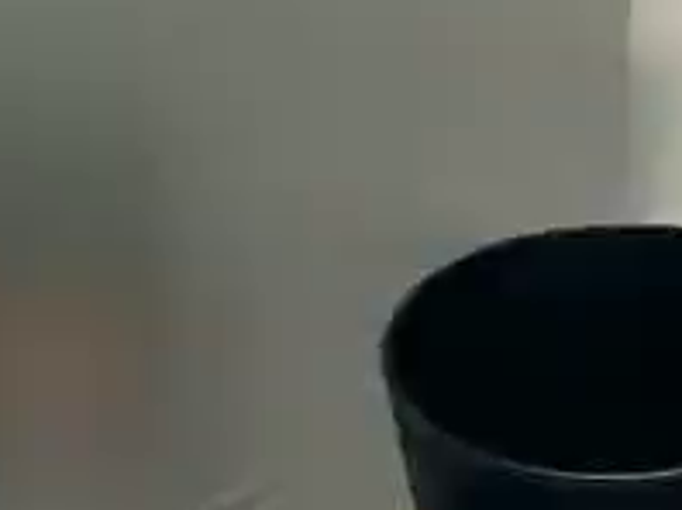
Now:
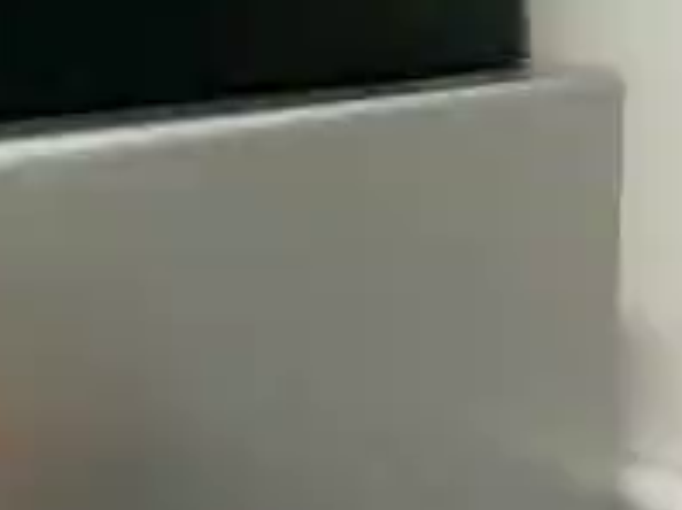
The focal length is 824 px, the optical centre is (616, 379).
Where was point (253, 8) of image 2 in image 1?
out of view
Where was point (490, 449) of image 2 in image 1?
[475, 108]
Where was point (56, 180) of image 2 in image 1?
out of view
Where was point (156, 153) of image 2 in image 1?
out of view
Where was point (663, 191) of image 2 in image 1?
out of view
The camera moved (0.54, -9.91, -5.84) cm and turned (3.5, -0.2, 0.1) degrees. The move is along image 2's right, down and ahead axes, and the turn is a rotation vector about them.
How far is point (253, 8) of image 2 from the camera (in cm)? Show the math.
Same point in image 1: out of view, so can't triangulate
Depth: about 22.7 cm
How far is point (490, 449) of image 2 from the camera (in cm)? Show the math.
Same point in image 1: (475, 108)
Lens distortion: small
Without the rotation = (475, 108) rotated by (-3.5, 0.2, -0.1) degrees = (480, 163)
Parallax in y = 163 - 449 = -286 px
Pixels from centre = 163 - 379 = -216 px
Depth = (focal length * move down - pixels from centre * move ahead) / parallax = (824 * (-9.91) - (-216) * (-5.84)) / (-286) = (-8165.84 - 1261.44) / (-286) = -9427.28 / (-286) = 33.0 cm
